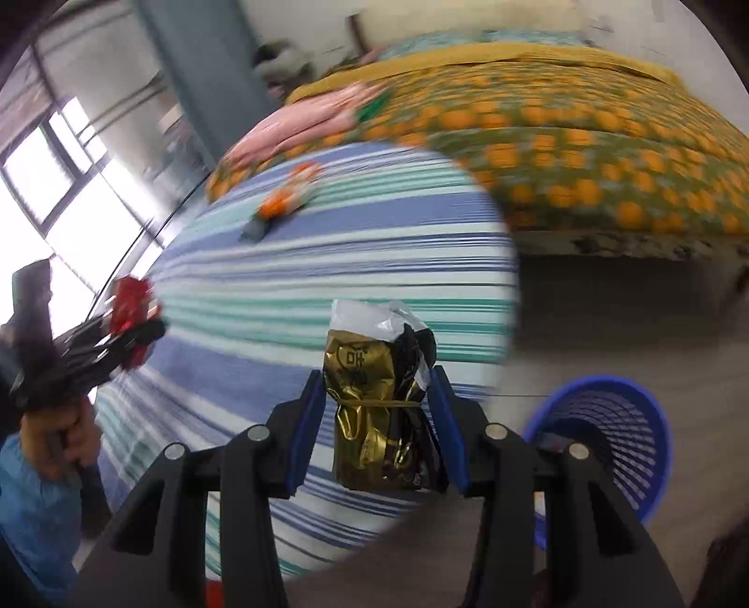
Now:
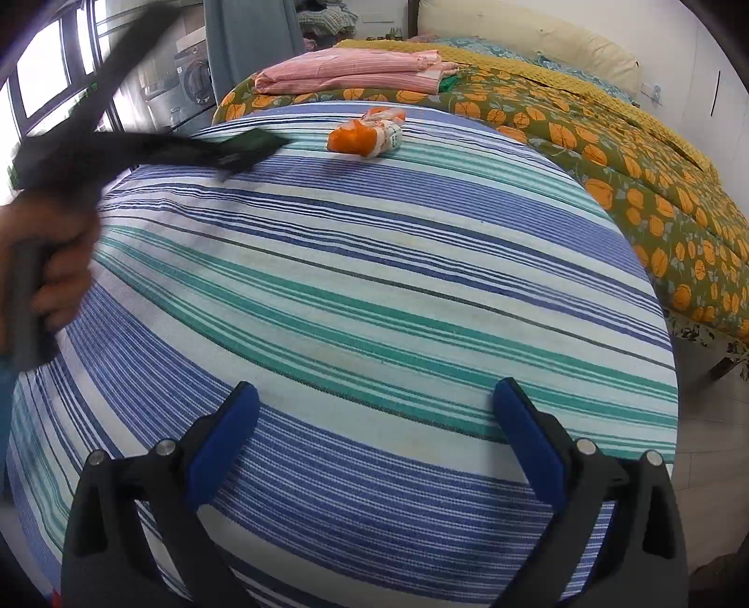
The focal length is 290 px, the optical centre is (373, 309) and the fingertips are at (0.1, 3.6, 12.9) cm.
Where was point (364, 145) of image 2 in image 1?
[281, 209]
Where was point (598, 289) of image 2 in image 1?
[420, 247]
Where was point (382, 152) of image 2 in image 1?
[297, 206]
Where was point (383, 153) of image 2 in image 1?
[298, 207]
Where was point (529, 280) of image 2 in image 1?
[365, 260]
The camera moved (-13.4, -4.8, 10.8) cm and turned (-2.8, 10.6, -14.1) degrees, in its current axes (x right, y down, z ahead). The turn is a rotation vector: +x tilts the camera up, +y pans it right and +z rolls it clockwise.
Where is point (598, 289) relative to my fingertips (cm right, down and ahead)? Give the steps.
Match in image 1: (420, 247)
Lens distortion: too large to triangulate
Depth by eye ≈ 14.3 cm
Right of the camera ≈ 14.3 cm
Down from the camera ≈ -1.3 cm
Offset = (right, down, depth) - fingertips = (14.3, -1.3, 14.3) - (0.1, 3.6, 12.9) = (14.2, -4.9, 1.4) cm
Is that point where the fingertips would close? no
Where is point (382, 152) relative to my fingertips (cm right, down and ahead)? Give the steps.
Match in image 1: (297, 206)
Lens distortion: significant, but it mostly cancels in the depth
Corrected for the turn = (297, 206) rotated by (2.8, -10.6, 14.1) degrees = (267, 159)
Parallax in x = 267 - 382 = -115 px
Pixels from centre = 267 - 373 = -106 px
Depth = (focal length × move right - pixels from centre × move ahead) / parallax = (290 × (-13.4) - (-106) × 10.8) / (-115) = (-3886 - (-1144.8)) / (-115) = -2741.2 / (-115) = 23.8 cm
Right of the camera ≈ 0.9 cm
Down from the camera ≈ -14.5 cm
Offset = (right, down, depth) - fingertips = (0.9, -14.5, 23.8) - (0.1, 3.6, 12.9) = (0.8, -18.1, 10.9) cm
Is that point where the fingertips would close? no
